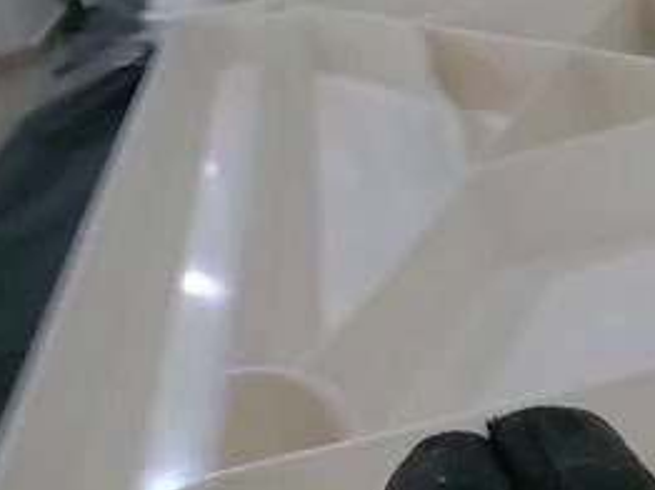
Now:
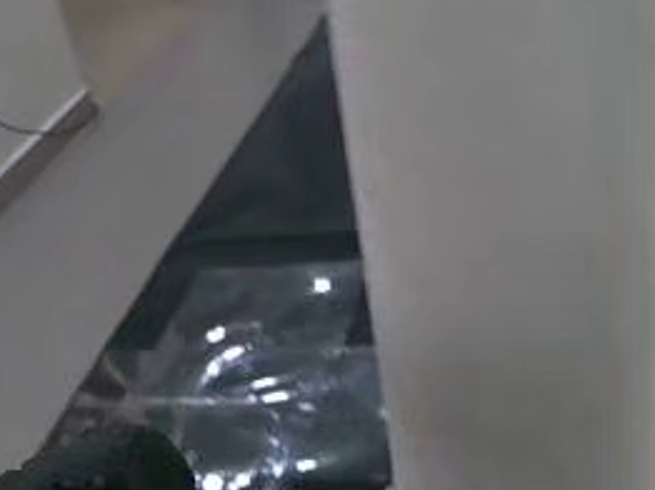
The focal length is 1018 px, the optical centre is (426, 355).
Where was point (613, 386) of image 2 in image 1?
out of view
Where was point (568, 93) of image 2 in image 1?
out of view
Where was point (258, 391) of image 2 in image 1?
out of view
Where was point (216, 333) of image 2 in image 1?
out of view
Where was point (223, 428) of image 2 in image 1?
out of view
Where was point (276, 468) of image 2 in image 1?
out of view
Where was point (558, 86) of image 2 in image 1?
out of view
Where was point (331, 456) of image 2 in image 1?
out of view
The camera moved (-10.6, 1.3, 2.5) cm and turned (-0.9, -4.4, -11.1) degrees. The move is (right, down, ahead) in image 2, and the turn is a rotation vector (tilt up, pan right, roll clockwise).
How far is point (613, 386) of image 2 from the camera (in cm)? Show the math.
In image 1: out of view, so can't triangulate
Depth by eye ≈ 12.7 cm
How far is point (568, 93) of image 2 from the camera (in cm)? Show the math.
In image 1: out of view, so can't triangulate
Depth by eye ≈ 10.8 cm
